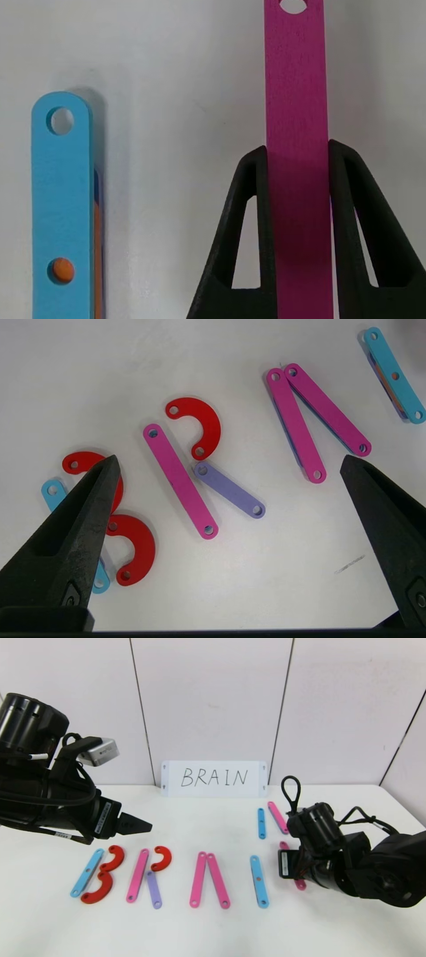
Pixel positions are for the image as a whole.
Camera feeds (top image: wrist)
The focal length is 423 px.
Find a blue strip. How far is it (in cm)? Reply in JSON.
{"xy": [62, 248], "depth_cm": 13.9}
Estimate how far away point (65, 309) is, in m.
0.139
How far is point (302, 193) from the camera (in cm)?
12.5
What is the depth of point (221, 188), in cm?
14.8
